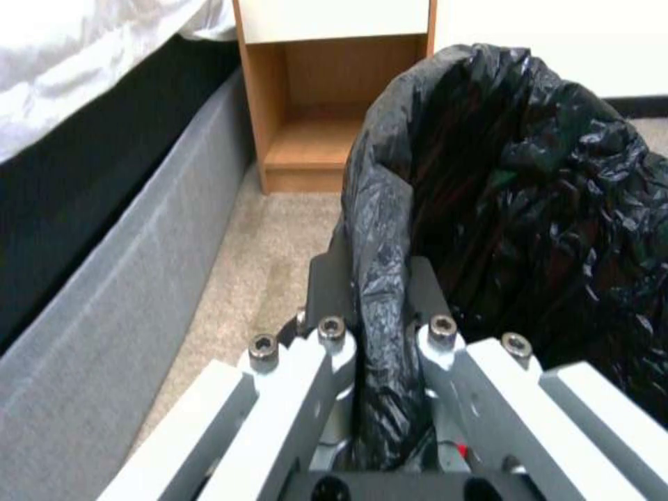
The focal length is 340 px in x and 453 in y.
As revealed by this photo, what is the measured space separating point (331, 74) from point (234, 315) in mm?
643

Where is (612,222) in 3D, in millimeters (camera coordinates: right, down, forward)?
(156, -11, 188)

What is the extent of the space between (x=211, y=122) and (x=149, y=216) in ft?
0.881

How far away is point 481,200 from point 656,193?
8.5 cm

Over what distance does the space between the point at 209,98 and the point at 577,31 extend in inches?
37.56

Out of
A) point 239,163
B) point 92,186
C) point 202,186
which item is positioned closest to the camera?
point 92,186

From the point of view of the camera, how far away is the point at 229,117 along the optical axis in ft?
2.697

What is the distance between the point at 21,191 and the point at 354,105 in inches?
32.12

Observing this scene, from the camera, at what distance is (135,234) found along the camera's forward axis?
48.2 centimetres

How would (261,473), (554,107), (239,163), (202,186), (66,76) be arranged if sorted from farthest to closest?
(239,163)
(202,186)
(66,76)
(554,107)
(261,473)

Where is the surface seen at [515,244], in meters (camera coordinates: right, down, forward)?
(0.113, -0.002, 0.211)

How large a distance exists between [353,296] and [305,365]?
29mm

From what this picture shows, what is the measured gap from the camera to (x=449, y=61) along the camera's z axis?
15.3 centimetres

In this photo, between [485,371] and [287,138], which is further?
[287,138]

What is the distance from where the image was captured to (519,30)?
2.987 ft

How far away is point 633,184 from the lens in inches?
7.12

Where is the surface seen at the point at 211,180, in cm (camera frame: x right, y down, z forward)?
(-25.3, -10.5, 70.4)

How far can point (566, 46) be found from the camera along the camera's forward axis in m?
0.912

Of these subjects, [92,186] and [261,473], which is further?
[92,186]

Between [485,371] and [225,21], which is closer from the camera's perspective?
[485,371]

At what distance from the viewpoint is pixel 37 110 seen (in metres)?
0.333

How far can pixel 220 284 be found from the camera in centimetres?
67.7

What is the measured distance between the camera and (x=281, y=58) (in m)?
0.954
